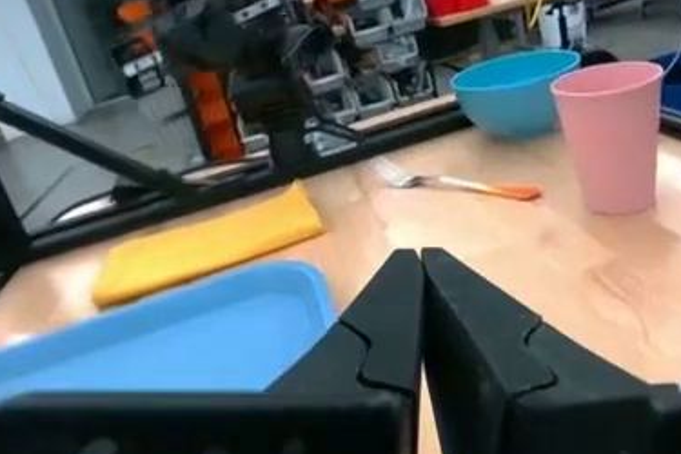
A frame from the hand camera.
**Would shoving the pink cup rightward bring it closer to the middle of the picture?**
No.

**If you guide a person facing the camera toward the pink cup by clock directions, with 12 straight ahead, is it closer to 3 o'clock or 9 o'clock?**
9 o'clock.

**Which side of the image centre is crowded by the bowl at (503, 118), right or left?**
Right.

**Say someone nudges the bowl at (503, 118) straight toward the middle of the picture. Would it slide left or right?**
Left.

